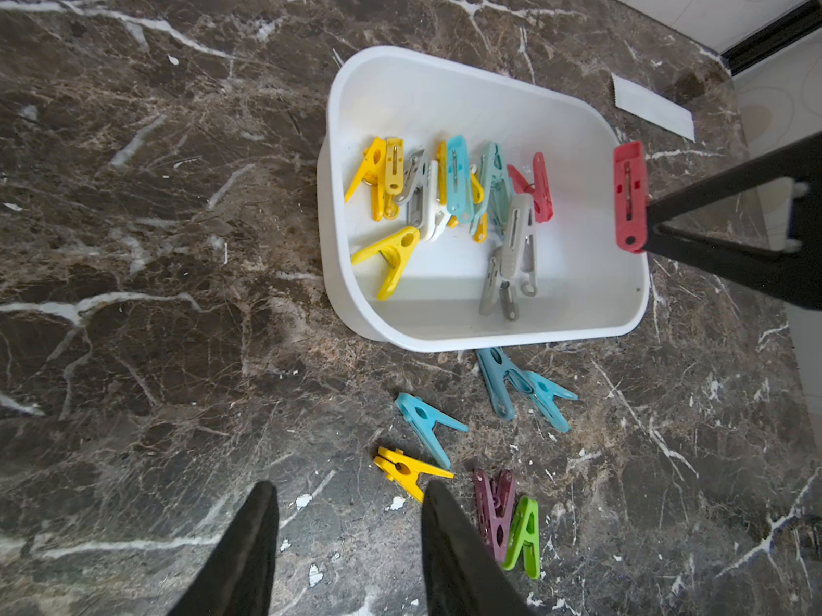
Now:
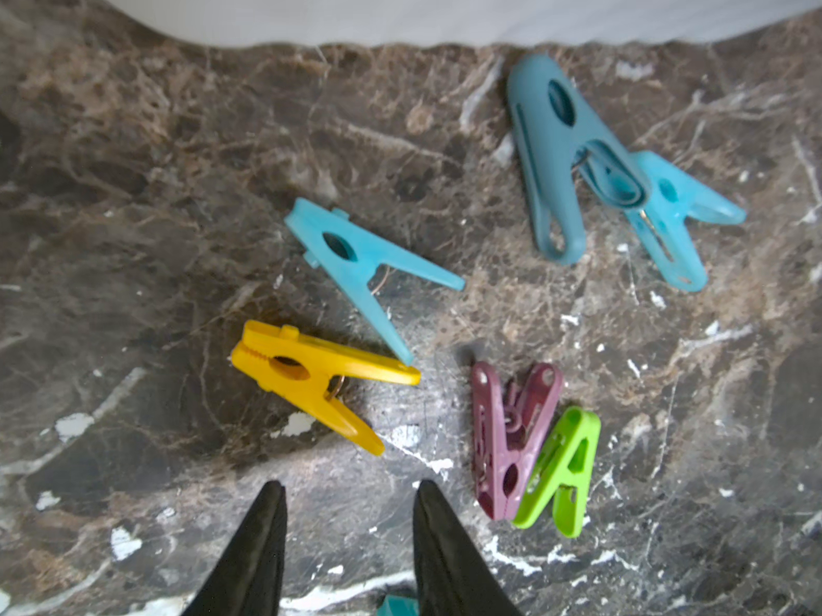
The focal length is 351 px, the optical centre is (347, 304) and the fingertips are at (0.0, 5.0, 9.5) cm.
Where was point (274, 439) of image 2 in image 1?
[386, 511]
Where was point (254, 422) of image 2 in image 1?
[378, 501]
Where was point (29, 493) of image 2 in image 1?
[280, 540]
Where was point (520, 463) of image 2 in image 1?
[503, 525]
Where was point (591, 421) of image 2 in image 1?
[533, 502]
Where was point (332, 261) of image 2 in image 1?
[418, 419]
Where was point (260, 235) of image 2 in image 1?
[384, 407]
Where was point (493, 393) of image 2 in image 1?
[486, 484]
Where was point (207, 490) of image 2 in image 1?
[355, 542]
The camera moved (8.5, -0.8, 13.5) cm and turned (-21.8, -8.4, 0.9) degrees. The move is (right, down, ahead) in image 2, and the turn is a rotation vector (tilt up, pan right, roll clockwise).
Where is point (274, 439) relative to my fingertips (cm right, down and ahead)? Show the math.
Same point in image 1: (386, 511)
Lens distortion: small
Without the rotation = (386, 511) rotated by (21.8, 8.4, -0.9) degrees = (433, 360)
Shift in x = 433 − 274 = 159 px
Pixels from centre = 433 − 347 = 86 px
Depth = (focal length × move right − pixels from centre × move ahead) / shift = (351 × 8.5 − 86 × 13.5) / 159 = (2983.5 − 1161) / 159 = 1822.5 / 159 = 11.5 cm
Right of the camera ≈ -2.4 cm
Down from the camera ≈ 4.1 cm
From the fingertips = (right, down, depth) − fingertips = (-2.4, 4.1, 11.5) − (0.0, 5.0, 9.5) = (-2.4, -0.9, 2.0) cm
Would closing now pinch that exact spot? no
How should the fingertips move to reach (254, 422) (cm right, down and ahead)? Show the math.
Same point in image 1: (378, 501)
Lens distortion: small
Without the rotation = (378, 501) rotated by (21.8, 8.4, -0.9) degrees = (426, 352)
Shift in x = 426 − 254 = 172 px
Pixels from centre = 426 − 347 = 79 px
Depth = (focal length × move right − pixels from centre × move ahead) / shift = (351 × 8.5 − 79 × 13.5) / 172 = (2983.5 − 1066.5) / 172 = 1917 / 172 = 11.1 cm
Right of the camera ≈ -2.9 cm
Down from the camera ≈ 3.5 cm
From the fingertips = (right, down, depth) − fingertips = (-2.9, 3.5, 11.1) − (0.0, 5.0, 9.5) = (-2.9, -1.5, 1.6) cm
Would closing now pinch that exact spot? no
